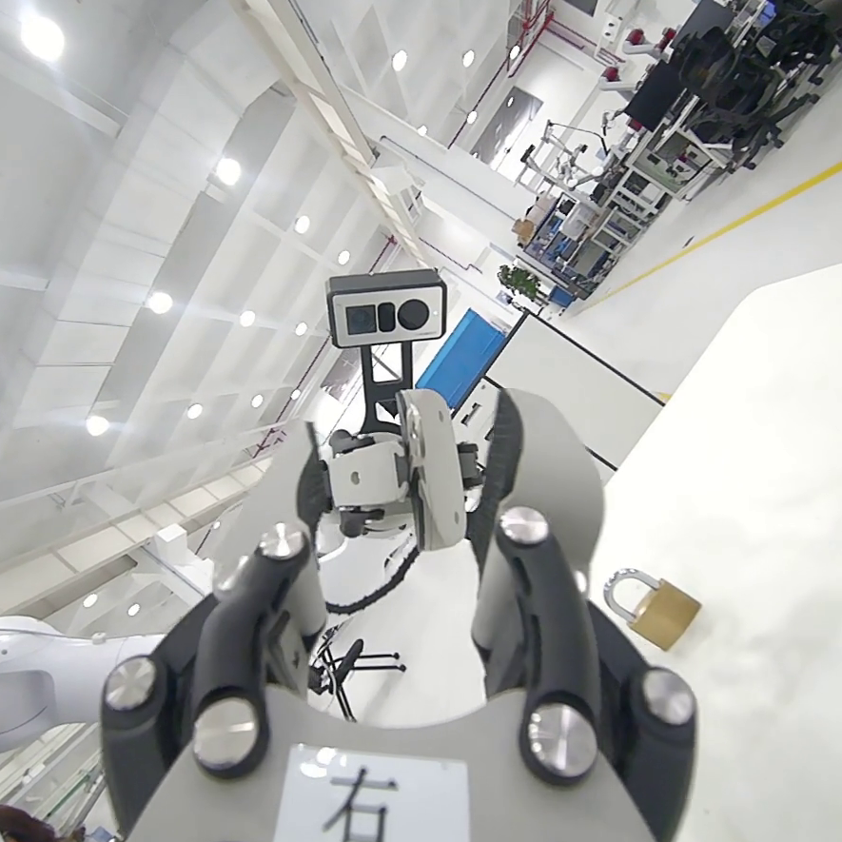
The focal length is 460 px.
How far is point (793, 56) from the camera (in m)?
3.151
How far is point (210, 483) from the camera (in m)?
6.406
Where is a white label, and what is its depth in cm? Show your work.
Location: (348, 810)
Edge pixels: (280, 802), (469, 821)
Apparent size = sqrt((469 - 280)^2 + (821 - 802)^2) = 190 px
Actual size ≈ 2.2 cm
Depth = focal length * actual size / apparent size = 460 * 2.2 / 190 = 5.3 cm
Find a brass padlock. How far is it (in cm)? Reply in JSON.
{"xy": [665, 611], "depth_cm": 32.3}
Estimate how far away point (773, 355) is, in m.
0.410
